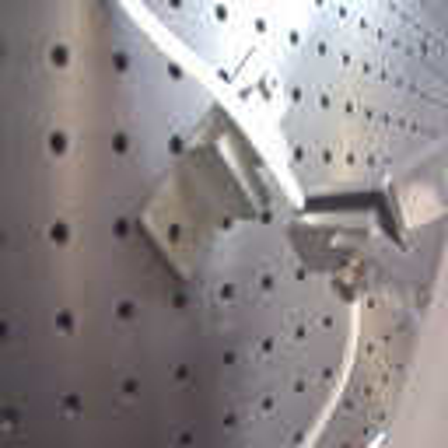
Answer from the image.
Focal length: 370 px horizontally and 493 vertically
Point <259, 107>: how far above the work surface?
about 2.8 centimetres
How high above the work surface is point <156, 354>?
about 0.0 centimetres
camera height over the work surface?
about 13.5 centimetres
